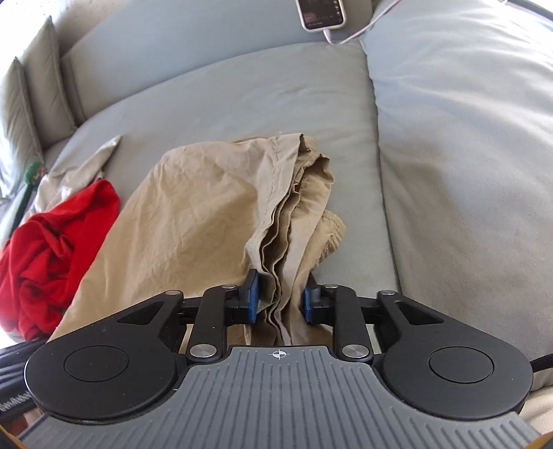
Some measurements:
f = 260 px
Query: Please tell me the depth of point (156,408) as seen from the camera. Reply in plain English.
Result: Relative to the camera, point (156,408) sits at a depth of 1.4 inches.
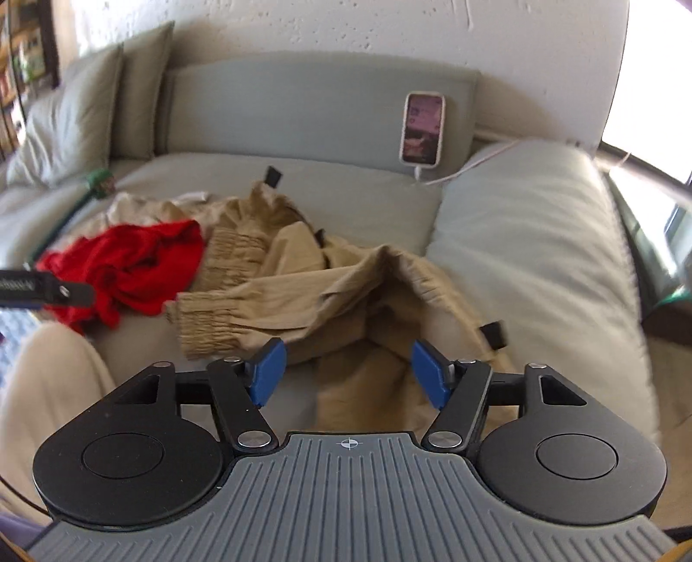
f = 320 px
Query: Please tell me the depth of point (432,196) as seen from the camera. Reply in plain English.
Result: Relative to the camera, point (432,196) sits at a depth of 24.2 inches.
